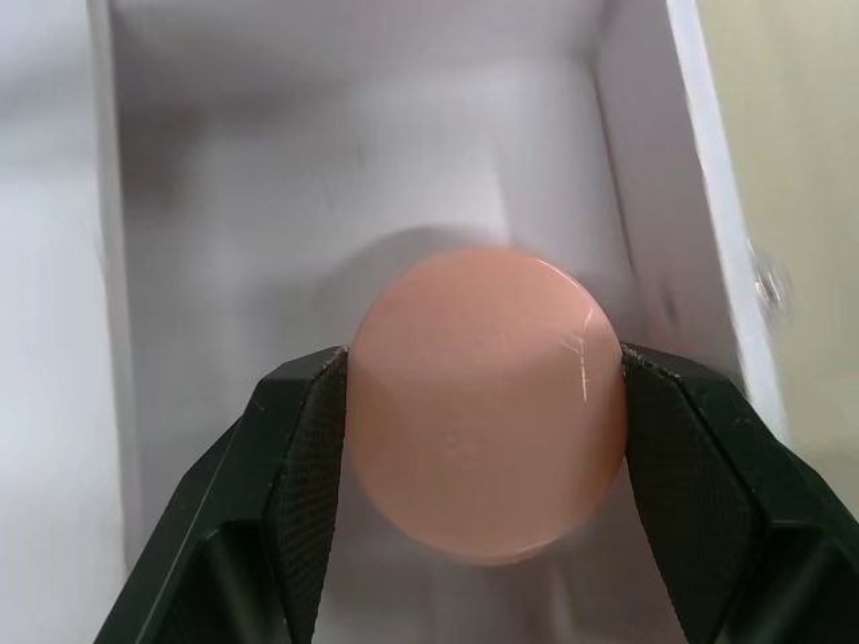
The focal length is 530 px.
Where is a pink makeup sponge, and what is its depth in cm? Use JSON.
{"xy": [485, 404], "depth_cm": 8.7}
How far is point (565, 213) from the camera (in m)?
0.114
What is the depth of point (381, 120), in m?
0.116
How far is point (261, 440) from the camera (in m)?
0.065
